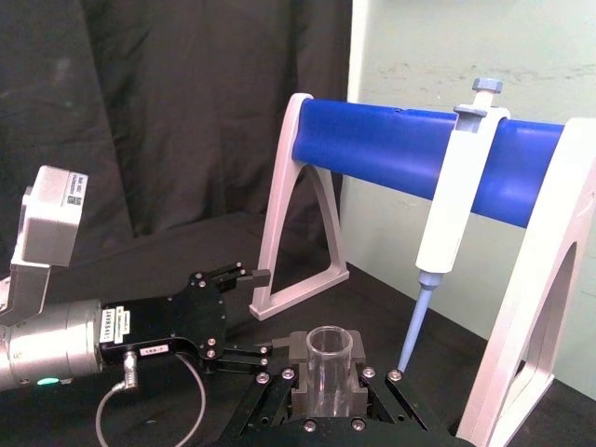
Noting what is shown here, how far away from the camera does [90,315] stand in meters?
0.28

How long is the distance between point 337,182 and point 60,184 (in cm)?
84.1

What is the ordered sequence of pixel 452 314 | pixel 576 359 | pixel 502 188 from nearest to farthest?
pixel 502 188, pixel 576 359, pixel 452 314

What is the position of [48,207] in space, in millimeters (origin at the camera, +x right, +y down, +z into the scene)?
(-127, -9, 185)

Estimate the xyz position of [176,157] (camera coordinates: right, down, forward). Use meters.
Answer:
(-0.231, -0.127, 0.700)

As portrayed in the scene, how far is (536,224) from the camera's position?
0.23m

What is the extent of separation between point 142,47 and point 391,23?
48.2 cm

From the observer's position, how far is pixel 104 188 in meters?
0.65

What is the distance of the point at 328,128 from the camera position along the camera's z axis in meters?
0.38

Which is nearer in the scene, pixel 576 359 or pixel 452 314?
pixel 576 359

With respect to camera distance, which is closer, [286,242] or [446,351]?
[446,351]

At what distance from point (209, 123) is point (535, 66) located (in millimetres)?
559

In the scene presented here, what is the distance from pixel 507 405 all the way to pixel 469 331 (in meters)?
0.12

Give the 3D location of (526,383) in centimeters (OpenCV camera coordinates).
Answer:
(23.0, 16.0, 36.5)

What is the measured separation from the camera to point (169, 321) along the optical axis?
304 mm

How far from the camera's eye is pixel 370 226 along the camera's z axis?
100.5 centimetres

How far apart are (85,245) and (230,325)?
1.203 ft

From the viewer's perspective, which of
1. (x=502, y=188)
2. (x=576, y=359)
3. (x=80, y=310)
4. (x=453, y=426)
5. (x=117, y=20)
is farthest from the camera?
(x=576, y=359)

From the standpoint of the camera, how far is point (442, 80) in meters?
0.69

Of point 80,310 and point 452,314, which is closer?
point 80,310

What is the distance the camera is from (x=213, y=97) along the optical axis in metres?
0.69

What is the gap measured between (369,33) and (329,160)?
54.7 cm

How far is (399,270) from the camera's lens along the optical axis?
0.97 meters
